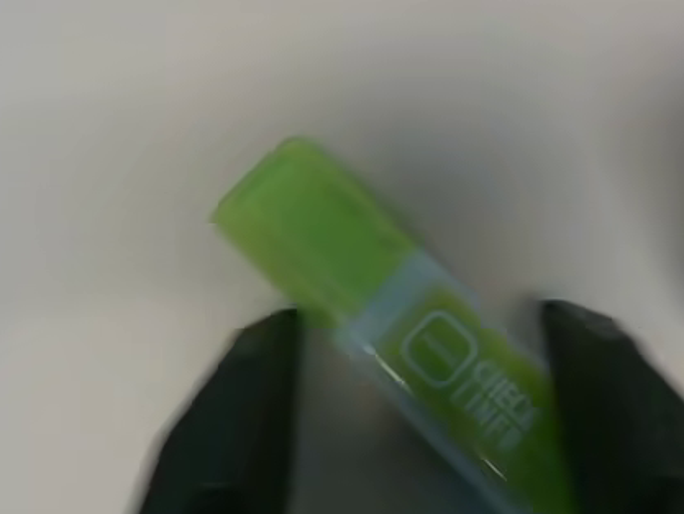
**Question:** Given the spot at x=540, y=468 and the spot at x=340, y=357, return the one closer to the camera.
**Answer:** the spot at x=540, y=468

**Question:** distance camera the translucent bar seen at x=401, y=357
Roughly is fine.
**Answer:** 5 in

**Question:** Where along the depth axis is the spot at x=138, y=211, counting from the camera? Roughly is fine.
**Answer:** 6 in

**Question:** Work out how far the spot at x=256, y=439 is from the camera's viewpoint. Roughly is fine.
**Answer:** 3 in

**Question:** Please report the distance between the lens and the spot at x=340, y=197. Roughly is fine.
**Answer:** 5 in

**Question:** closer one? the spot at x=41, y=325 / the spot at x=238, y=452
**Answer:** the spot at x=238, y=452

